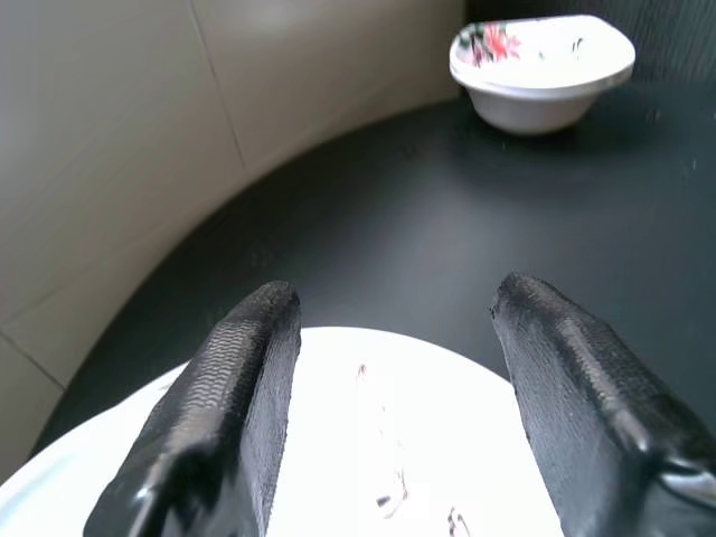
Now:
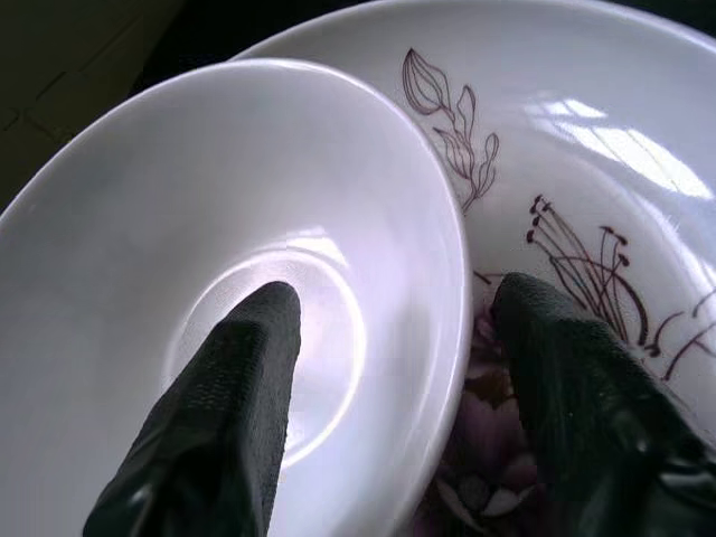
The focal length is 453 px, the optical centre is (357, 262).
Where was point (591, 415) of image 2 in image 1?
on the gripper
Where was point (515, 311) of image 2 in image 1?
on the gripper
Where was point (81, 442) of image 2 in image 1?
out of view
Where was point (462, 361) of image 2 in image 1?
moved
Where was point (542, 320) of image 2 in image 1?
on the gripper
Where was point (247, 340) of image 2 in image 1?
on the gripper
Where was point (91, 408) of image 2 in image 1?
out of view
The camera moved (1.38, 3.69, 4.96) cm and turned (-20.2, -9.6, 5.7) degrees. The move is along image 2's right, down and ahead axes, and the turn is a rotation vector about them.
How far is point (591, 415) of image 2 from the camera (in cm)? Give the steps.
In image 1: it moves with the camera, so can't triangulate
Depth by eye ≈ 6.3 cm
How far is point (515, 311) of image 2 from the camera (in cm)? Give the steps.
In image 1: it moves with the camera, so can't triangulate
Depth by eye ≈ 9.1 cm
